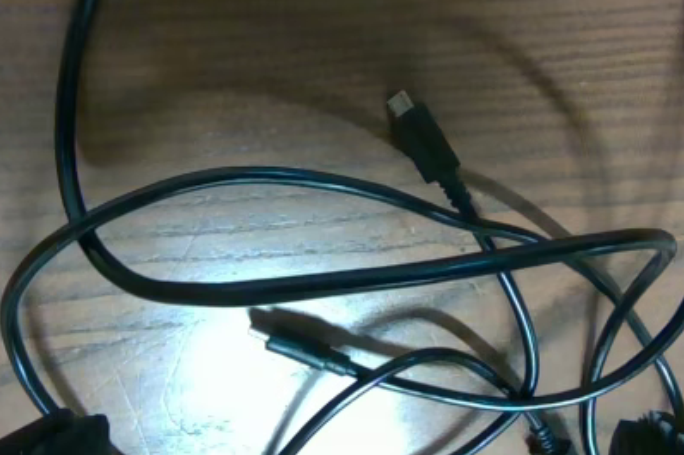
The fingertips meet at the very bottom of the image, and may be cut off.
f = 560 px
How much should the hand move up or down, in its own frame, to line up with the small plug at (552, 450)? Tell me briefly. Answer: Go 0.076 m down.
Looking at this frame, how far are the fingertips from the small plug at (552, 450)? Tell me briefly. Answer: 0.124 m, roughly.
